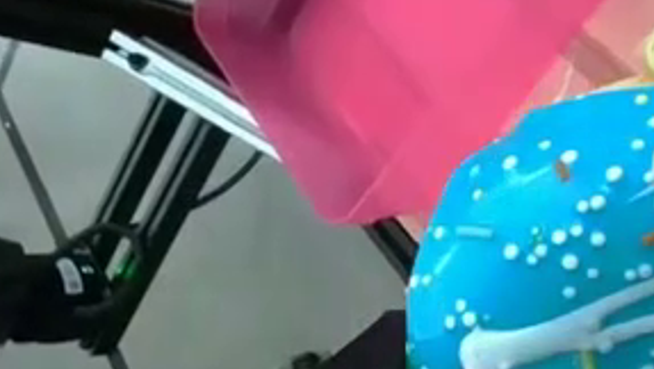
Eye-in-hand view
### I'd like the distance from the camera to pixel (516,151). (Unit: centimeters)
8.1

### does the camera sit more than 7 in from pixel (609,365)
no

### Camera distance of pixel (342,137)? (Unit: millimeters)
433

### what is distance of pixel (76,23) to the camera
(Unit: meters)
0.427

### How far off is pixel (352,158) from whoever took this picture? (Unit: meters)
0.418

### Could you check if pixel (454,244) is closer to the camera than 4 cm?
no

